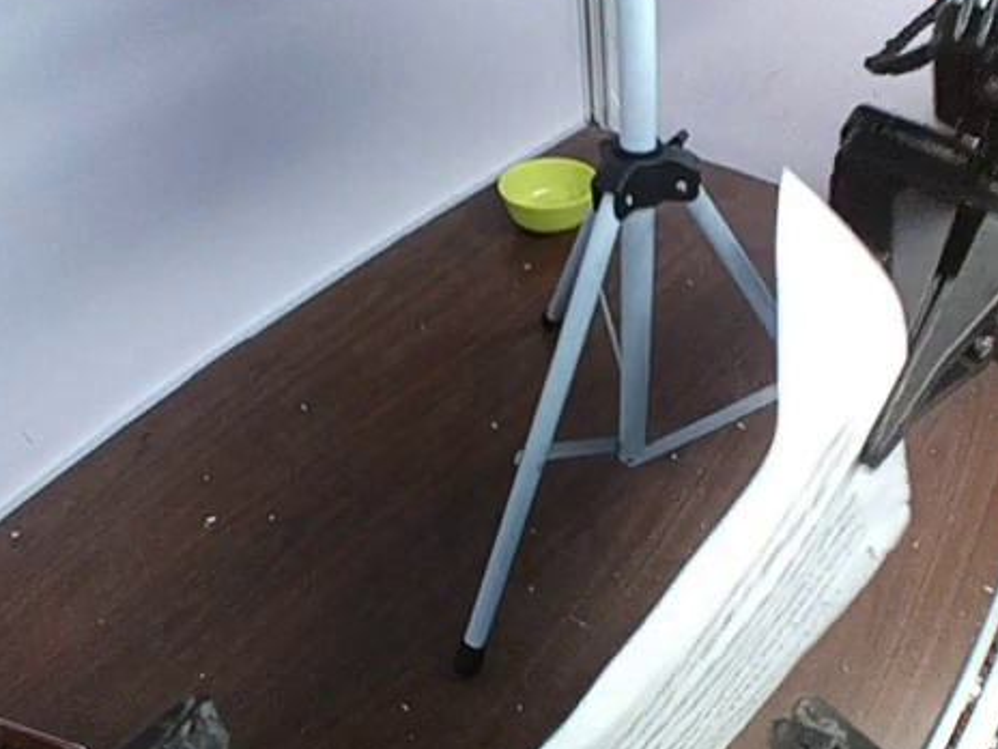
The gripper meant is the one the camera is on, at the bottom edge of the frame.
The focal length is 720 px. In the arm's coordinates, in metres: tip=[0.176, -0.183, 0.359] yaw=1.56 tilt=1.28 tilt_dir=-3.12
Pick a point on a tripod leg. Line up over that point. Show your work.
Tripod leg: at (605, 229)
Where the gripper would land: below the image
Error right in the image ~ 0.044 m
Error up in the image ~ 0.284 m
Image right, in the arm's axes = (cos(yaw), sin(yaw)) = (cos(1.56), sin(1.56)) = (0.011, 1.000)
Image up, in the arm's axes = (-sin(yaw), cos(yaw)) = (-1.000, 0.011)
Move = error right * image right + error up * image up = 0.044 * (0.011, 1.000) + 0.284 * (-1.000, 0.011) = (-0.284, 0.047) m
Target = tip + move = (0.176, -0.183) + (-0.284, 0.047) = (-0.108, -0.136) m
Length of the move = sqrt((-0.284)**2 + 0.047**2) = 0.288 m
Lined up before the move (within 0.02 m)? 0.288 >= 0.02, so no
